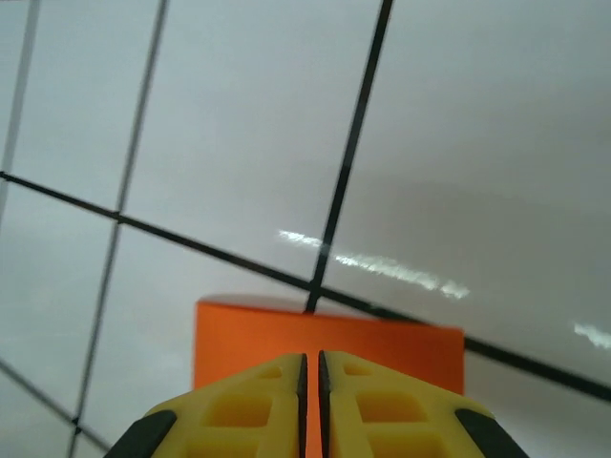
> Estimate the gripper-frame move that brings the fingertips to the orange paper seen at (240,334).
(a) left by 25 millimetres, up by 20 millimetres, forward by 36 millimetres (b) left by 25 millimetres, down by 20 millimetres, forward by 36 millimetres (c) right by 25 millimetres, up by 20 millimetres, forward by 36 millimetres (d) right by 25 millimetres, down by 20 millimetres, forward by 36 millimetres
b
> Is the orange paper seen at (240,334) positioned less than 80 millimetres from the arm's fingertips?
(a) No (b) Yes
b
